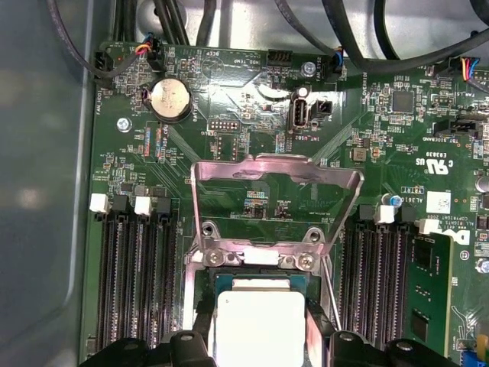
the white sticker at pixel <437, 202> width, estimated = 0.013 m.
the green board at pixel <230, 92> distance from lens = 0.159 m.
